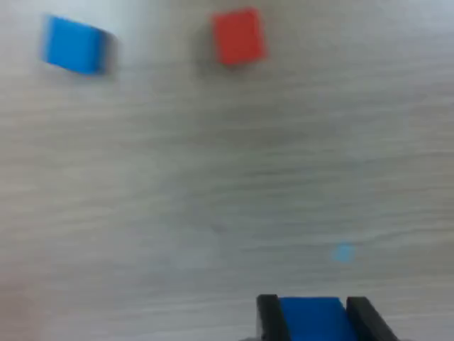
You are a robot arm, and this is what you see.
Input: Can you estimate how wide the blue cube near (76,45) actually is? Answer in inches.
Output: The breadth of the blue cube near (76,45) is about 1.3 in.
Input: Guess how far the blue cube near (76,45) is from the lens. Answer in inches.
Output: In camera coordinates, the blue cube near (76,45) has a depth of 9.4 in.
